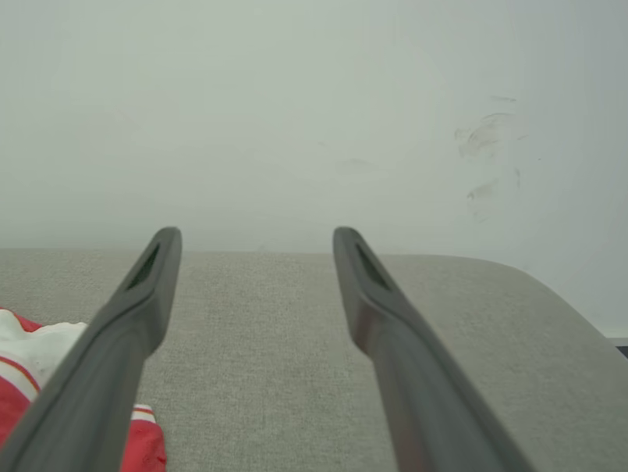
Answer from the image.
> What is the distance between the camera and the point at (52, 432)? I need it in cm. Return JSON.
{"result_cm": 5.3}
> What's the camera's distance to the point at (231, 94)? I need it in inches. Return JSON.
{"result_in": 21.3}
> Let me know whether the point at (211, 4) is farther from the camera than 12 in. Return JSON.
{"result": true}
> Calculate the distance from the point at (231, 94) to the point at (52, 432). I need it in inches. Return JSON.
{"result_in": 21.6}
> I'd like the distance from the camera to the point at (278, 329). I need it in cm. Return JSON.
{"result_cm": 33.9}
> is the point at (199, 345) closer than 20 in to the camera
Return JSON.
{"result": true}
